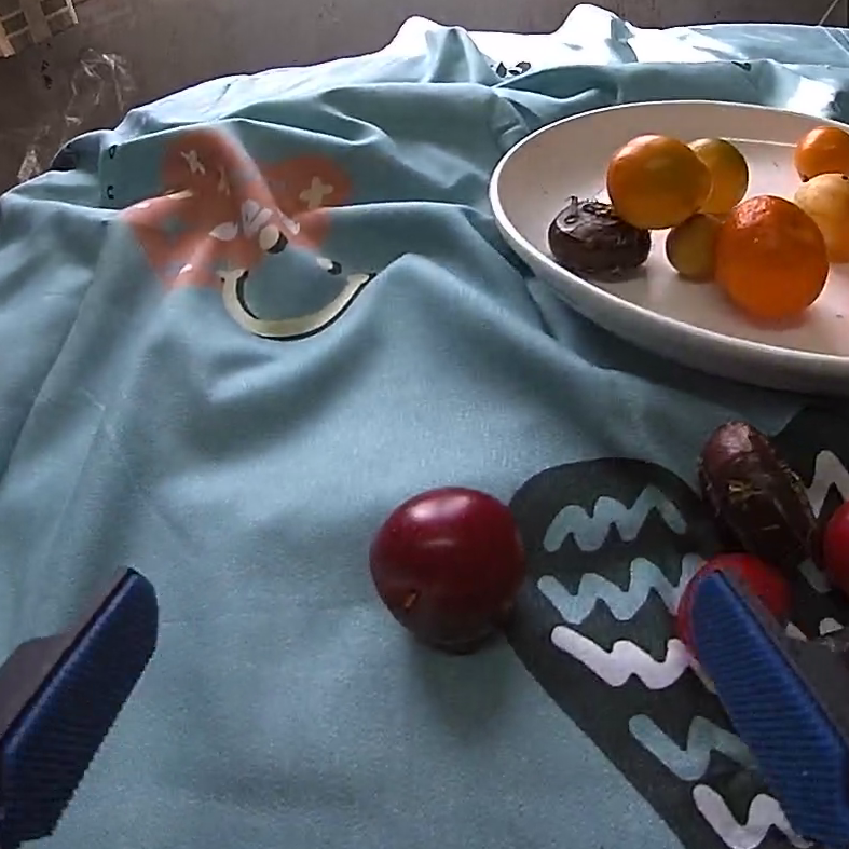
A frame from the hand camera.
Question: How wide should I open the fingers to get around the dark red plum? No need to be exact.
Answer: roughly 0.04 m

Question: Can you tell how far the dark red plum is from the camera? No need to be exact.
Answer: roughly 0.15 m

